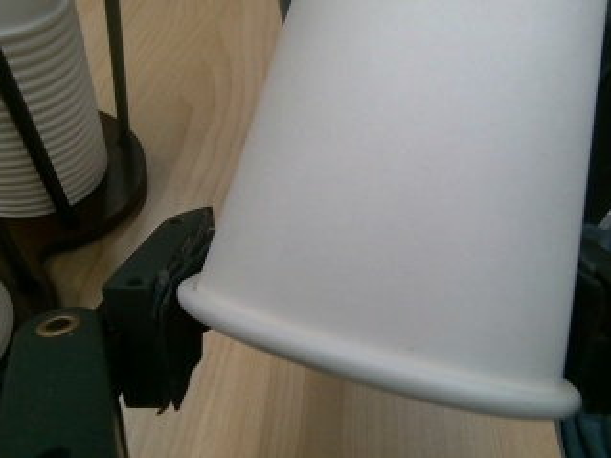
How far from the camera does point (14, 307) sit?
0.604 ft

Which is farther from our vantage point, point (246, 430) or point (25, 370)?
point (246, 430)

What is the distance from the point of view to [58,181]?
0.625 ft

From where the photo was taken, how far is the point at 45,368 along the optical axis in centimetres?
5.6

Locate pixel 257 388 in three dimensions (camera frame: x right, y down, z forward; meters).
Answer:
(-0.023, 0.076, 0.198)

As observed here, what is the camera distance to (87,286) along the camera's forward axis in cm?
21.0

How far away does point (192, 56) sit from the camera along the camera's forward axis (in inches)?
13.49

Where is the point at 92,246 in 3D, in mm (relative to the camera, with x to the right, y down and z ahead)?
(-113, 9, 223)

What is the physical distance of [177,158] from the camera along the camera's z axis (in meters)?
0.273

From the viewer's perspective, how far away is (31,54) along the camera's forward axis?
0.156 metres

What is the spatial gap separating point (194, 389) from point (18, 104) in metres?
0.136

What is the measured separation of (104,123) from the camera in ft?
0.858

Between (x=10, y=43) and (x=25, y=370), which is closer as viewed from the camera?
(x=25, y=370)

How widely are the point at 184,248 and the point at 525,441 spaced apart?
0.702ft

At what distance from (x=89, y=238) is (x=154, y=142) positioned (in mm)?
86

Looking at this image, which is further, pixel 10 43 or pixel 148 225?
pixel 148 225

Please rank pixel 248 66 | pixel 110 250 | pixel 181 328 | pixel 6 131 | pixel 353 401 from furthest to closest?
pixel 248 66, pixel 110 250, pixel 353 401, pixel 6 131, pixel 181 328

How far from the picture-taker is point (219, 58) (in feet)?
1.145

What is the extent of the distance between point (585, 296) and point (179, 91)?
304 millimetres

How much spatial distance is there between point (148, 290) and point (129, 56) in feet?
1.035

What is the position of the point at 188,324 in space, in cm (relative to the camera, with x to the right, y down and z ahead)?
(-2.3, 1.9, 8.1)

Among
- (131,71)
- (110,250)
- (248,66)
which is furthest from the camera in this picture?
(248,66)

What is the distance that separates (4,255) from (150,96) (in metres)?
0.172
